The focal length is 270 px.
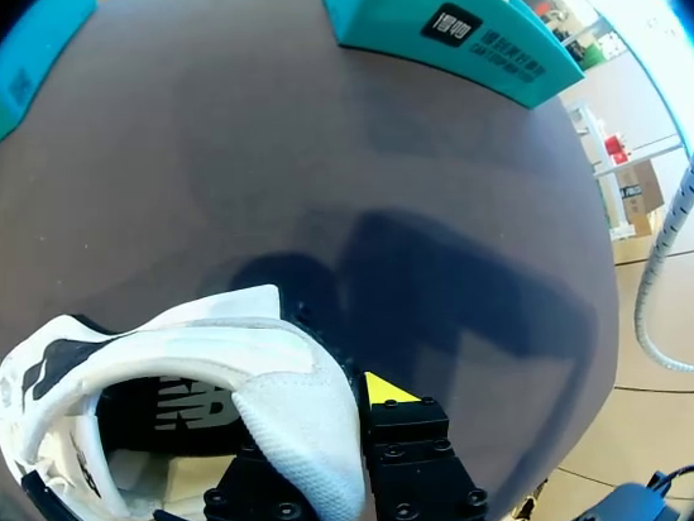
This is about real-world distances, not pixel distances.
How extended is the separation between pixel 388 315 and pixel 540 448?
337 millimetres

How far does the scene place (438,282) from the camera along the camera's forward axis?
0.20 meters

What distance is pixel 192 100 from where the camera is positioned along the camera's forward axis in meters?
0.16

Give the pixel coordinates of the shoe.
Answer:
(180, 385)

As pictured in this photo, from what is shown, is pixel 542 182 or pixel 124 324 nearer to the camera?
pixel 124 324

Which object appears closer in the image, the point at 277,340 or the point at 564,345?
the point at 277,340

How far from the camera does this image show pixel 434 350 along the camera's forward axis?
0.637 ft

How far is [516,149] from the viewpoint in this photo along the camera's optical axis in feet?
0.93

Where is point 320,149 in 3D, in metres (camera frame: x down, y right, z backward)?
(-0.084, -0.020, -0.190)

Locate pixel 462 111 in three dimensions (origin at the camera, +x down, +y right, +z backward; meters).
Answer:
(-0.176, 0.133, -0.256)

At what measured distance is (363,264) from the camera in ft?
0.61

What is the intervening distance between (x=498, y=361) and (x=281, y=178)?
9.89 inches

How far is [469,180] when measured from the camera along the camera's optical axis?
23.7cm

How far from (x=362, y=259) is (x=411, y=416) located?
4.79 inches

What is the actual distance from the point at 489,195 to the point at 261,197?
0.22 metres

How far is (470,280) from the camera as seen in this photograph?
0.22 m

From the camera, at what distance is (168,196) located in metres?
0.15

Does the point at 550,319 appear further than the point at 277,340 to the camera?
Yes
